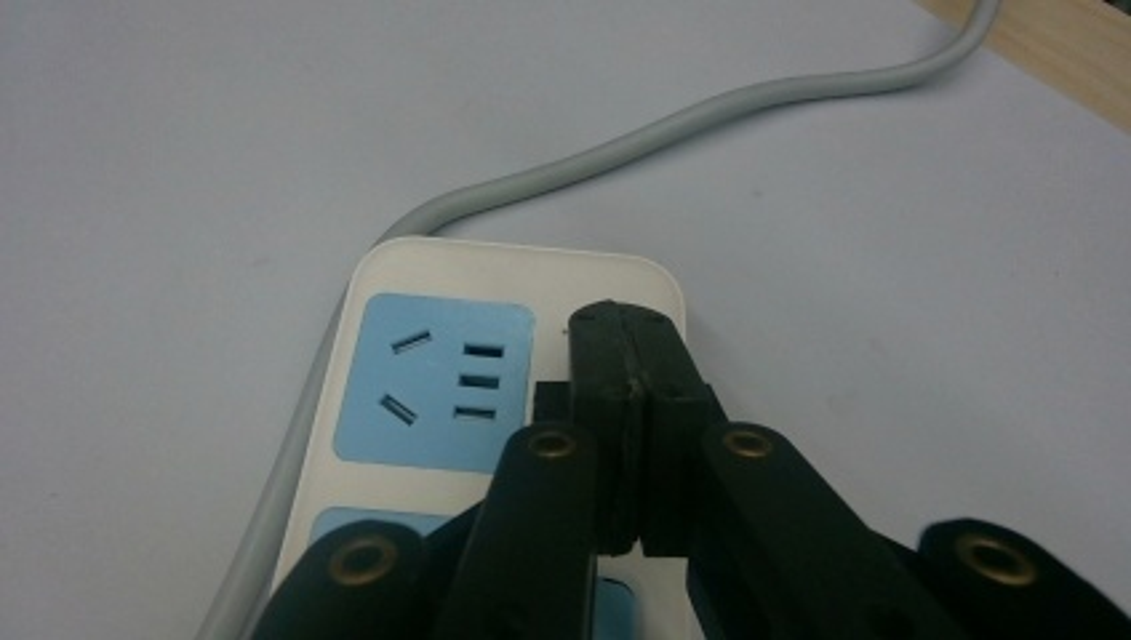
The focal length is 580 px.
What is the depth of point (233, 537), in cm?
12.4
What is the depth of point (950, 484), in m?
0.134
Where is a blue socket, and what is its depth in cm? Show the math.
Position in the image: (433, 382)
Endpoints: (350, 375), (523, 390)
Size in pixels = sqrt((523 - 350)**2 + (390 - 375)**2) = 174 px
Real size ~ 3.2 cm
Depth = focal length * real size / size in pixels = 580 * 3.2 / 174 = 10.7 cm
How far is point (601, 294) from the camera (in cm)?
11.9
